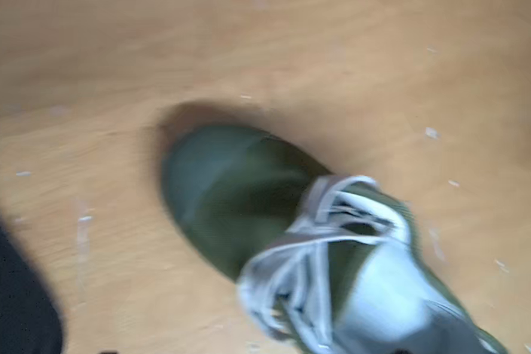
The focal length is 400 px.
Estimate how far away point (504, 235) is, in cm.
34.6
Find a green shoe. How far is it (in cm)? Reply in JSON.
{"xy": [313, 240], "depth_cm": 21.8}
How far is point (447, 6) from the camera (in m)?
0.383
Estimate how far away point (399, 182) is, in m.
0.338
